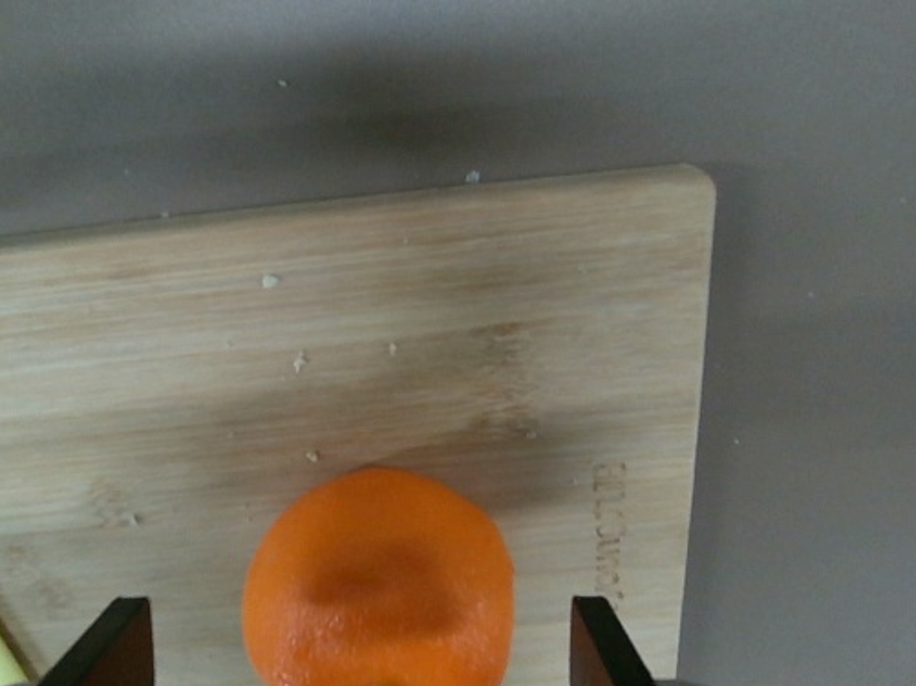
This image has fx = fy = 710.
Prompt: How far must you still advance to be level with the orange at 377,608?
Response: 0.2 in

